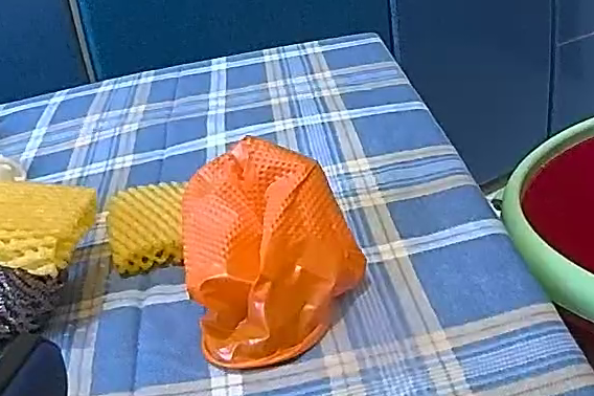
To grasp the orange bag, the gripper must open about 7.5 cm.
